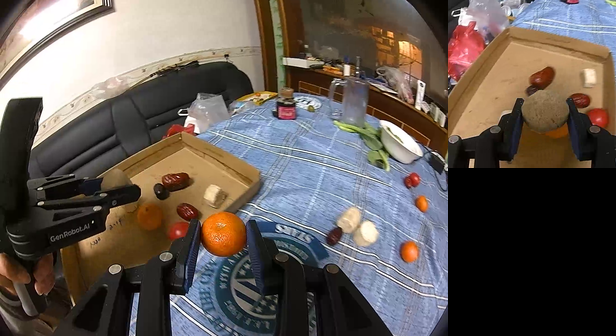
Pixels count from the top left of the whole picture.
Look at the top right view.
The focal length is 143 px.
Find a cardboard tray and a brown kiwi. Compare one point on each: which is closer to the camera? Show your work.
Cardboard tray: at (559, 42), depth ≈ 26.1 cm
Brown kiwi: at (545, 111), depth ≈ 9.5 cm
Compare the depths: 9.5 < 26.1
Closer to the camera: brown kiwi
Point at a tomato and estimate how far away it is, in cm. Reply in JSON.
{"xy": [598, 117], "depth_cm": 16.1}
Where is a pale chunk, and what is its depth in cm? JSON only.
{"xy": [589, 78], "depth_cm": 20.6}
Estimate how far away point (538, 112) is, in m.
0.09
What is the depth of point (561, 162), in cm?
14.0
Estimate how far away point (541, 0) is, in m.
0.44
